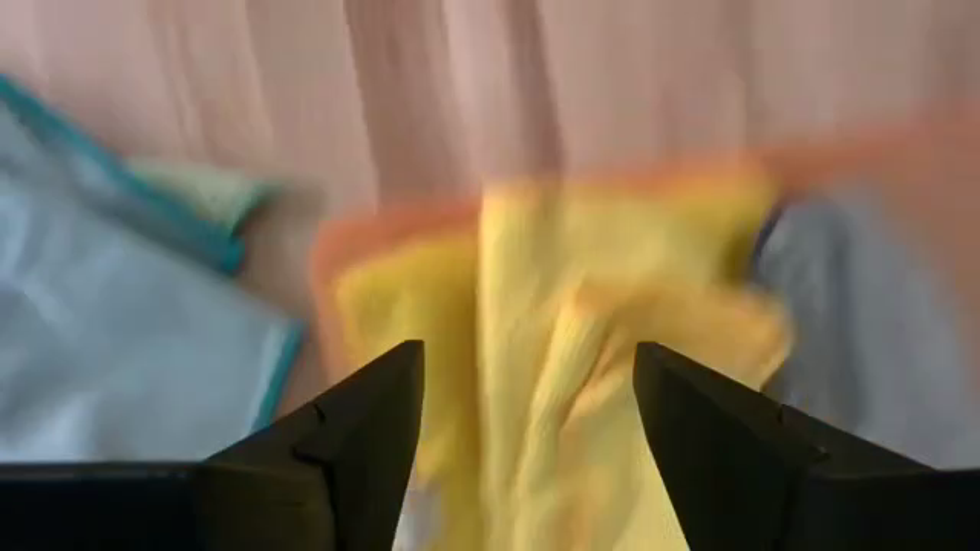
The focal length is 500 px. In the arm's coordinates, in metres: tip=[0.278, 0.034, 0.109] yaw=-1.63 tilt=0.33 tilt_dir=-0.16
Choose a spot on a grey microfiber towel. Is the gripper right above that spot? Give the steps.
Grey microfiber towel: pixel (147, 354)
Going straight down, the gripper lands at: (508, 314)
Error right in the image ≈ -0.135 m
Error up in the image ≈ -0.009 m
Image right, in the arm's axes = (cos(yaw), sin(yaw)) = (cos(-1.63), sin(-1.63)) = (-0.059, -0.998)
Image up, in the arm's axes = (-sin(yaw), cos(yaw)) = (0.998, -0.059)
Move = error right * image right + error up * image up = -0.135 * (-0.059, -0.998) + (-0.009) * (0.998, -0.059) = (-0.001, 0.135) m
Target = tip + move = (0.278, 0.034) + (-0.001, 0.135) = (0.277, 0.169) m
Length of the move = sqrt((-0.001)^2 + 0.135^2) = 0.135 m
Lined up (within 0.02 m)? 0.135 >= 0.02, so no
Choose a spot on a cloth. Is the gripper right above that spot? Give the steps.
Cloth: pixel (876, 377)
Going straight down, the gripper lands at: (508, 314)
Error right in the image ≈ 0.170 m
Error up in the image ≈ -0.031 m
Image right, in the arm's axes = (cos(yaw), sin(yaw)) = (cos(-1.63), sin(-1.63)) = (-0.059, -0.998)
Image up, in the arm's axes = (-sin(yaw), cos(yaw)) = (0.998, -0.059)
Move = error right * image right + error up * image up = 0.170 * (-0.059, -0.998) + (-0.031) * (0.998, -0.059) = (-0.041, -0.168) m
Target = tip + move = (0.278, 0.034) + (-0.041, -0.168) = (0.237, -0.134) m
Length of the move = sqrt((-0.041)^2 + (-0.168)^2) = 0.173 m
Lined up (within 0.02 m)? 0.173 >= 0.02, so no
